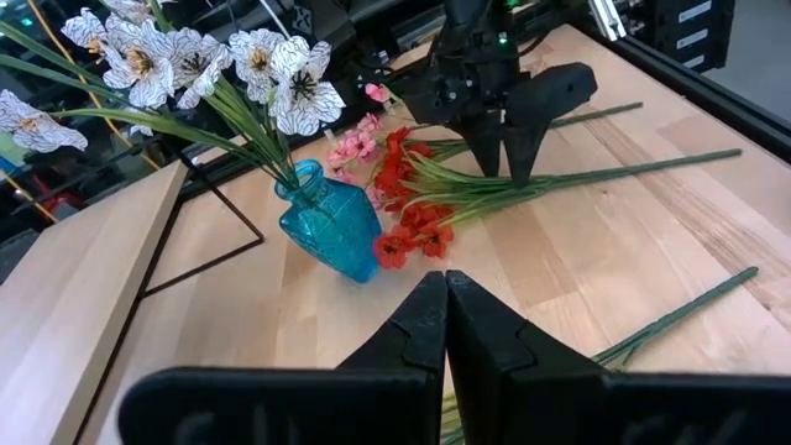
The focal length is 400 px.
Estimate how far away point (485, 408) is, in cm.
7.1
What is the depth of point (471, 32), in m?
0.328
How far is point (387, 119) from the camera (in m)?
0.634
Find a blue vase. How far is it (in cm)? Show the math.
Location: (330, 223)
Edge pixels: (309, 253), (354, 185)
Size in the image = √((354 − 309)² + (253 − 185)²) = 82 px
Real size ≈ 7.5 cm
Distance = focal length × real size / size in the image = 400 × 7.5 / 82 = 36.6 cm
